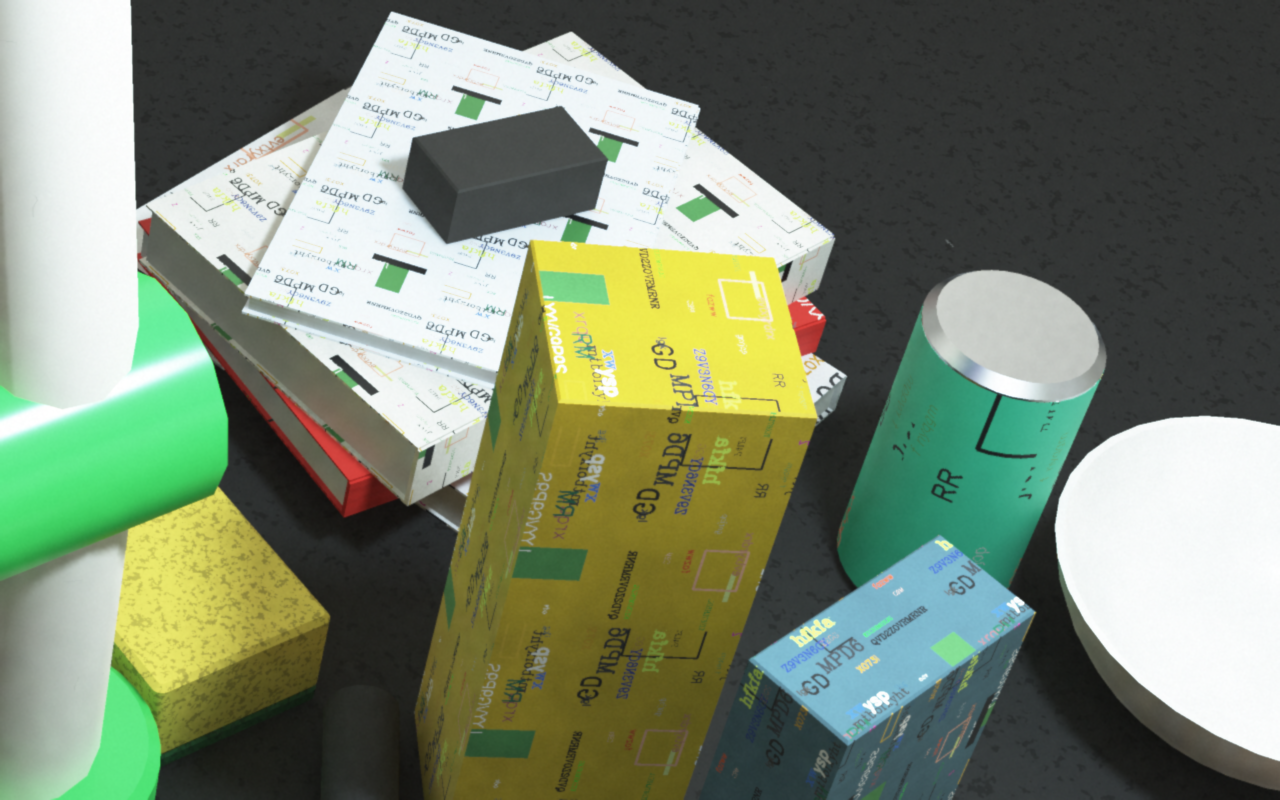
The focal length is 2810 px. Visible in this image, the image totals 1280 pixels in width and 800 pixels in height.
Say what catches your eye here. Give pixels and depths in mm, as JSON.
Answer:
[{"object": "book", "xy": [387, 250], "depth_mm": 1001}]

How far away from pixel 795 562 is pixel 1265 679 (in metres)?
0.179

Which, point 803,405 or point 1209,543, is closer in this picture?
point 803,405

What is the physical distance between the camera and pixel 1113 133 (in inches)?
50.66

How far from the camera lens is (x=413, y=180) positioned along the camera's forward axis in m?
1.019

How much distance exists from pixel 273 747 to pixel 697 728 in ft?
0.491

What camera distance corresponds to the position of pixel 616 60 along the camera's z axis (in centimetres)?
124.5

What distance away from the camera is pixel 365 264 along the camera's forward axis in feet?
3.259

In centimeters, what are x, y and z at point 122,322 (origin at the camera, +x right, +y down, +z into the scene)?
(-13.6, -2.0, 73.9)

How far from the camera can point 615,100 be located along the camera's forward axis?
109.7 centimetres

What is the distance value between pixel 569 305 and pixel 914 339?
217 millimetres

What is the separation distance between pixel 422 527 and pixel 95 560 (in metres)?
0.240

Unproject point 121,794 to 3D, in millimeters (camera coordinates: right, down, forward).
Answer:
(-156, 119, 848)

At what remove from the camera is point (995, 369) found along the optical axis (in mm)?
947

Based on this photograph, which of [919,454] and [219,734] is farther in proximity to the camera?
[919,454]

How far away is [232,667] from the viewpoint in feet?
2.924

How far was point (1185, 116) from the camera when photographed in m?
1.310

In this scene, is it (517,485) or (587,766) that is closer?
(517,485)
